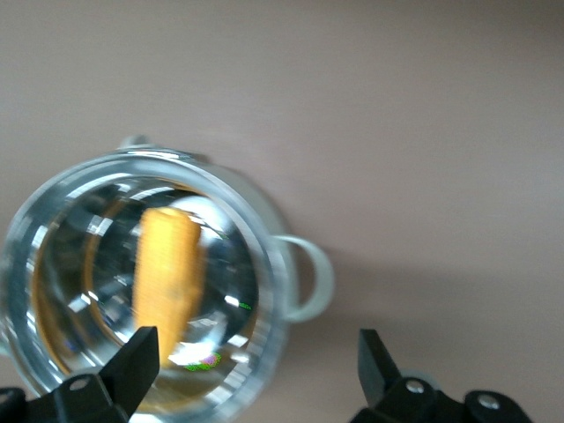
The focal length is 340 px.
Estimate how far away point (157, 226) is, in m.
0.310
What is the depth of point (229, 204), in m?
0.266
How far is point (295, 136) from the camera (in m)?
0.391
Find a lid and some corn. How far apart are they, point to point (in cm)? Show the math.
Lid: pixel (71, 256), depth ≈ 32.2 cm
Corn: pixel (169, 278), depth ≈ 31.2 cm
Offset in the image plane ≈ 9.9 cm
Depth offset = 32.2 - 31.2 = 1.0 cm
Distance = √(offset in the image plane² + depth offset²) = √(9.9² + 1.0²) = 10.0 cm
